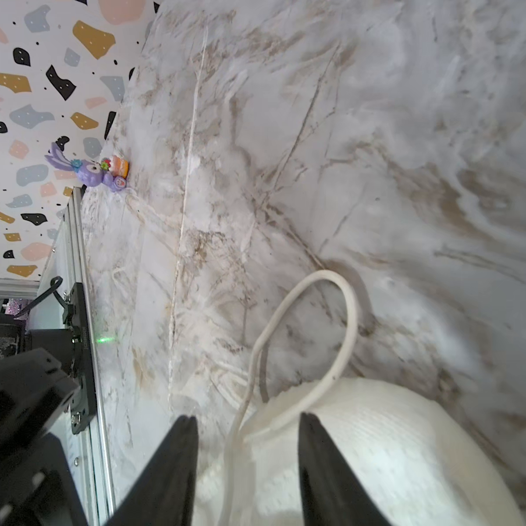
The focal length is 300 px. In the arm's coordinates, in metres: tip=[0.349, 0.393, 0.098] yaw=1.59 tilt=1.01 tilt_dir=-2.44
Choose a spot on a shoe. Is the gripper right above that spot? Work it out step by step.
Shoe: pixel (403, 455)
Where the gripper would land: (329, 406)
Gap right in the image ≈ 0.031 m
Gap up in the image ≈ -0.010 m
Image right, in the arm's axes = (cos(yaw), sin(yaw)) = (cos(1.59), sin(1.59)) = (-0.019, 1.000)
Image up, in the arm's axes = (-sin(yaw), cos(yaw)) = (-1.000, -0.019)
Move = gap right × image right + gap up × image up = 0.031 × (-0.019, 1.000) + (-0.010) × (-1.000, -0.019) = (0.009, 0.031) m
Goal = tip + move = (0.349, 0.393) + (0.009, 0.031) = (0.358, 0.424) m
Distance to move = √(0.009² + 0.031²) = 0.032 m
Lined up (within 0.02 m)? 0.032 ≥ 0.02, so no
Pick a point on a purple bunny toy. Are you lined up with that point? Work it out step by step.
Purple bunny toy: pixel (96, 170)
Where the gripper would land: (329, 406)
Gap right in the image ≈ -0.303 m
Gap up in the image ≈ 0.223 m
Image right, in the arm's axes = (cos(yaw), sin(yaw)) = (cos(1.59), sin(1.59)) = (-0.019, 1.000)
Image up, in the arm's axes = (-sin(yaw), cos(yaw)) = (-1.000, -0.019)
Move = gap right × image right + gap up × image up = -0.303 × (-0.019, 1.000) + 0.223 × (-1.000, -0.019) = (-0.217, -0.307) m
Goal = tip + move = (0.349, 0.393) + (-0.217, -0.307) = (0.132, 0.086) m
Distance to move = √((-0.217)² + (-0.307)²) = 0.376 m
Lined up (within 0.02 m)? 0.376 ≥ 0.02, so no
